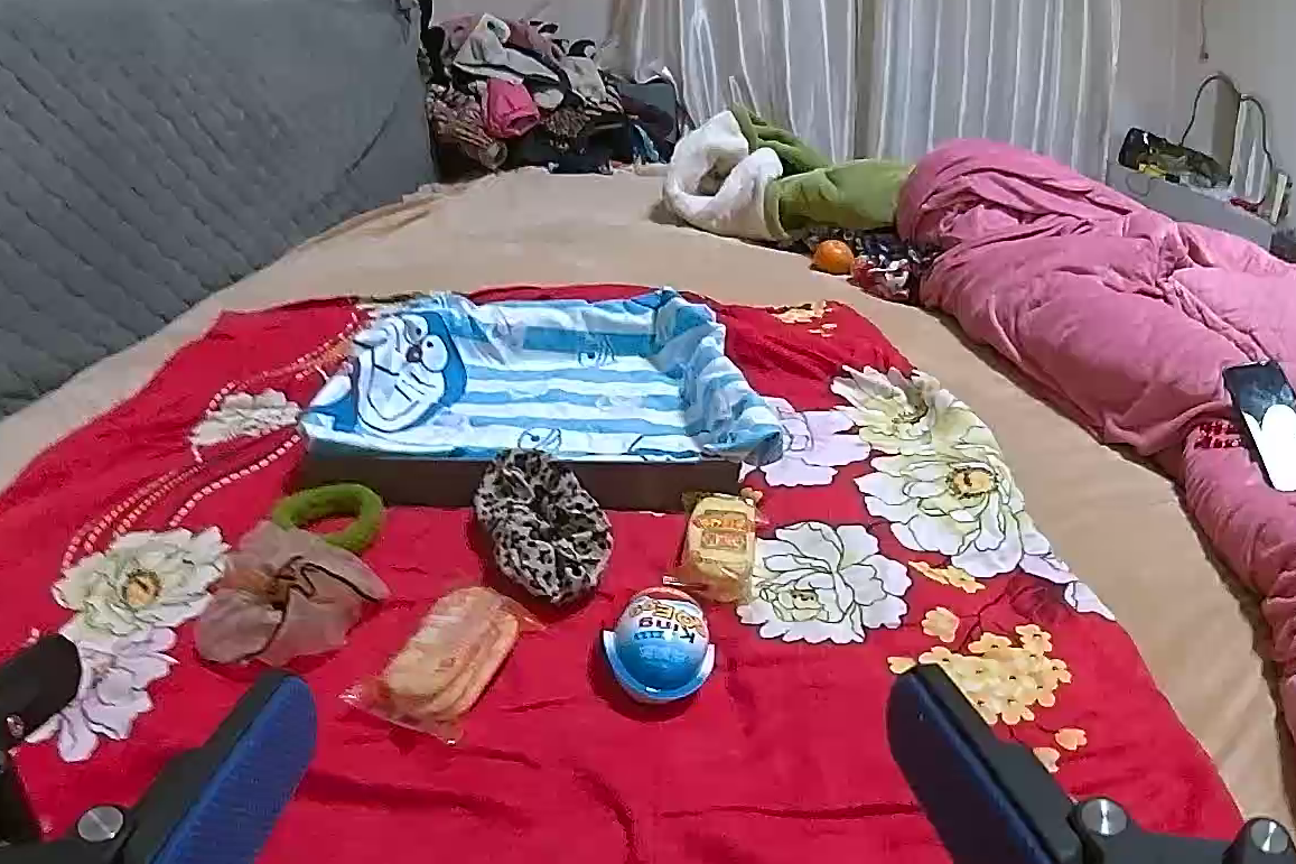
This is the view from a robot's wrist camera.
**Ranking the leopard scrunchie seen at [543, 537] and the wrapped biscuit pack seen at [446, 662] by distance from the camera, which comes out farther?
[a] the wrapped biscuit pack
[b] the leopard scrunchie**
b

**Ranking the sheer beige scrunchie seen at [289, 601] and the green-and-white garment seen at [782, 184] by distance from the camera, which comes out farther?
[a] the green-and-white garment
[b] the sheer beige scrunchie**
a

**Ranking the yellow snack pack seen at [720, 548] and the blue-and-white egg seen at [659, 643] by distance from the camera, which comes out farther?
[a] the blue-and-white egg
[b] the yellow snack pack**
b

**How far from the pink quilt seen at [1145, 347] is the green-and-white garment seen at [782, 184]?
[a] 720 mm
[b] 77 mm
[c] 342 mm
[d] 162 mm**
a

